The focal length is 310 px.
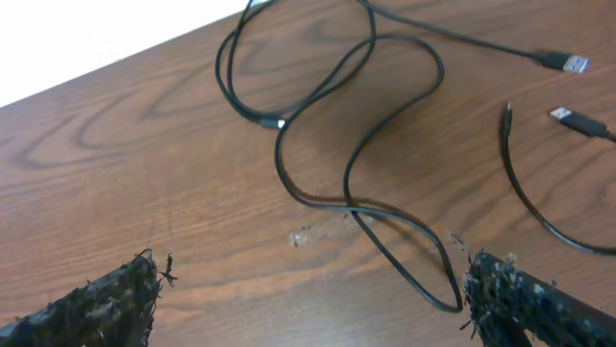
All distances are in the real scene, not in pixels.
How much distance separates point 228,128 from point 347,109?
0.137m

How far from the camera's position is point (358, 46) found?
35.2 centimetres

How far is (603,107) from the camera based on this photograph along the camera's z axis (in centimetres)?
27.6

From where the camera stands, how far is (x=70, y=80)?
44.3 cm

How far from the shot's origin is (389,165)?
0.304 m

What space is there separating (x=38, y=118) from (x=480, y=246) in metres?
0.568

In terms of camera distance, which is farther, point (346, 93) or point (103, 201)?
point (103, 201)

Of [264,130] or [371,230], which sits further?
[264,130]

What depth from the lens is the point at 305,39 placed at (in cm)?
37.3

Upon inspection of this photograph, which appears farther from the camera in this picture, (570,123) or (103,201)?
(103,201)

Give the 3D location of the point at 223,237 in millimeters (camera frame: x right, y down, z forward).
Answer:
(-83, 67, 320)

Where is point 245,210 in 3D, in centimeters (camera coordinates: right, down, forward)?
(-6.1, 4.0, 32.3)

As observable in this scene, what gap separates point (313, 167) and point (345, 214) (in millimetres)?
59

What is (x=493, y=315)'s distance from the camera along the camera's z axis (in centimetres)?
8.3

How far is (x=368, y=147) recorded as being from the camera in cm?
31.4

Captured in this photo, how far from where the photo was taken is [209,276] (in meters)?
0.311

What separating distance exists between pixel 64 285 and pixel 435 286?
1.273 feet
